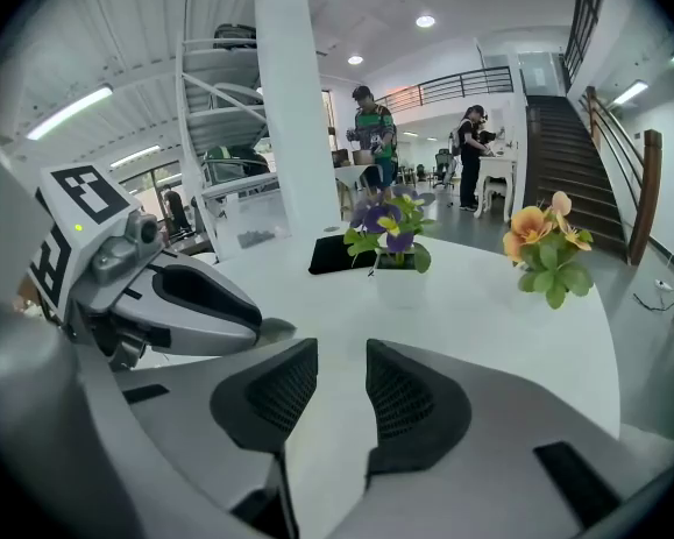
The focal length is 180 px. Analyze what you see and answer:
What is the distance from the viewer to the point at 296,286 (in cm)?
32.6

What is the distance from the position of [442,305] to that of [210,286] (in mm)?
274

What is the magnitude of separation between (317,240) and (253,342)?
410 mm

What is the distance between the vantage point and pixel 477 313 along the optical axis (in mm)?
194

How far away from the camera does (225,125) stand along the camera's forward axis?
0.82 meters

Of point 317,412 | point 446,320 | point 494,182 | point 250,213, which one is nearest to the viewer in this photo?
point 317,412

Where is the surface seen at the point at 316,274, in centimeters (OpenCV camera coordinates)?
(-4.2, 1.0, 35.4)

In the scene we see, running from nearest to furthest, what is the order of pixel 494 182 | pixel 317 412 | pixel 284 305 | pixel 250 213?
pixel 317 412, pixel 284 305, pixel 250 213, pixel 494 182

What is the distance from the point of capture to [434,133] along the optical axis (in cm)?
398.7

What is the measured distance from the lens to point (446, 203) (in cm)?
266.9

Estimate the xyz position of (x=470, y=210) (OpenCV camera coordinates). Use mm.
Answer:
(1935, -830, 2084)

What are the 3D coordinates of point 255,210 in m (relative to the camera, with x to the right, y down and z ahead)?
(-0.539, -0.384, 1.064)

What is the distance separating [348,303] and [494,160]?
7.762 feet

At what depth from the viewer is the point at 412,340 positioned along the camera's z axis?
0.612 feet

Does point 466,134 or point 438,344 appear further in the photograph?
point 466,134

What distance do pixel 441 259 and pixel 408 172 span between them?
18.525 feet

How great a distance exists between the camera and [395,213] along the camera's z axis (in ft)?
0.56

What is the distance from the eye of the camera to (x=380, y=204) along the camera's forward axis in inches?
7.47

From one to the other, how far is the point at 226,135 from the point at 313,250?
53.68 inches

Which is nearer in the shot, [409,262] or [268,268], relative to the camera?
[409,262]

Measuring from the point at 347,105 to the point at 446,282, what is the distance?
7402 millimetres

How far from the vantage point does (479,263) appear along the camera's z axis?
0.929ft
